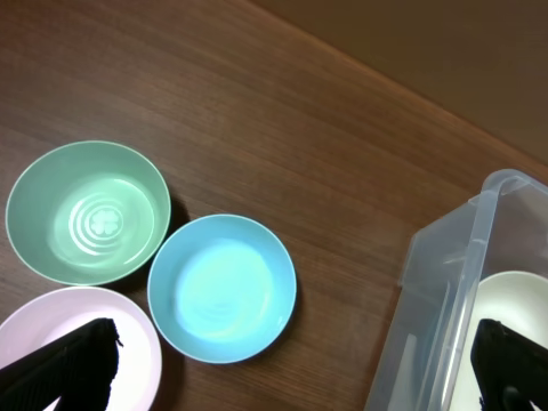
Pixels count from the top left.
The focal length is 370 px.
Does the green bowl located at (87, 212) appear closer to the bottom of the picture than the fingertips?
Nope
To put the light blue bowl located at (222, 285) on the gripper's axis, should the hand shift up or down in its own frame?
Down
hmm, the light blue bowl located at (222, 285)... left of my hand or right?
Left
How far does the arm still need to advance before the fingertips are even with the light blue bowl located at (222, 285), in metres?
0.208 m
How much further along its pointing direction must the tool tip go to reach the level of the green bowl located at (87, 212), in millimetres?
228 mm
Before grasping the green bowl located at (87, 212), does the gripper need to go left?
Yep
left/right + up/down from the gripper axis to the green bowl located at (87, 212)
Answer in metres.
Left: 0.192 m; down: 0.081 m
